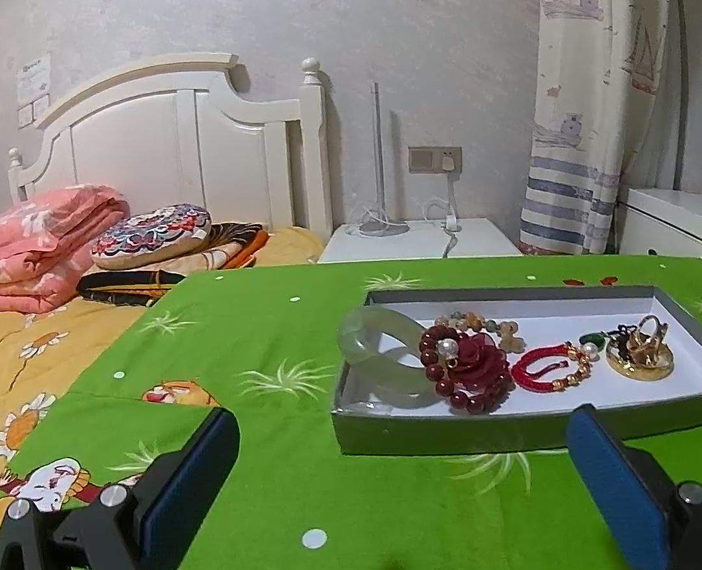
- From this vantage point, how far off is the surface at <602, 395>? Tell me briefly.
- About 0.229 metres from the camera.
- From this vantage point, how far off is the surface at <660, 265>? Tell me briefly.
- About 0.437 metres from the camera.
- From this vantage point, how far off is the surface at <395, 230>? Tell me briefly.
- About 1.191 metres from the camera.
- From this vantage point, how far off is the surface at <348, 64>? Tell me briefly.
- About 1.146 metres from the camera.
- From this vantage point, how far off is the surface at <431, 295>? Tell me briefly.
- About 0.352 metres from the camera.
